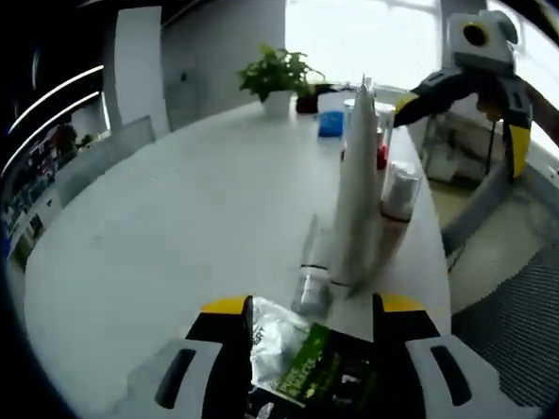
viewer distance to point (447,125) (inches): 49.9
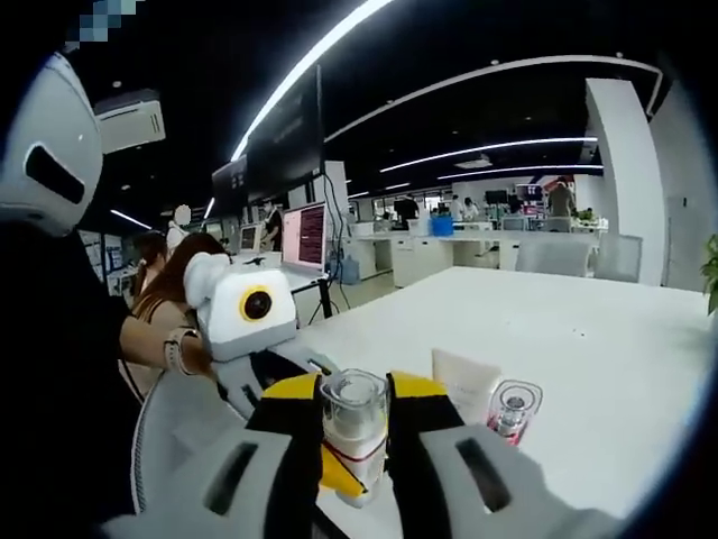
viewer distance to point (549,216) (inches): 106.5
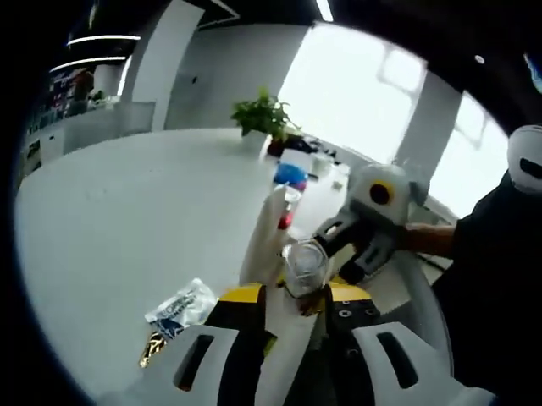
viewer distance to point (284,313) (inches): 10.1
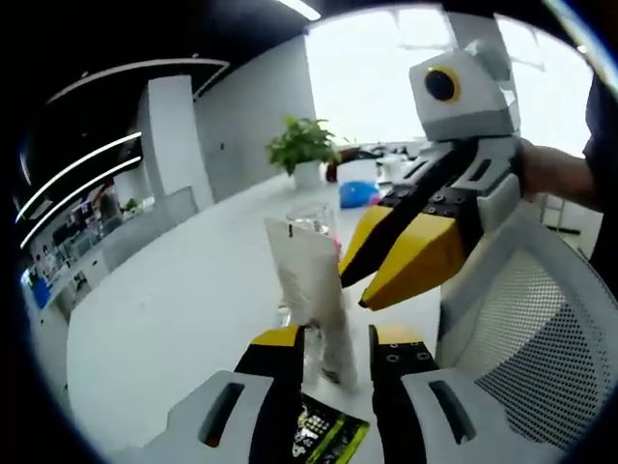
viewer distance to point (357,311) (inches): 10.8
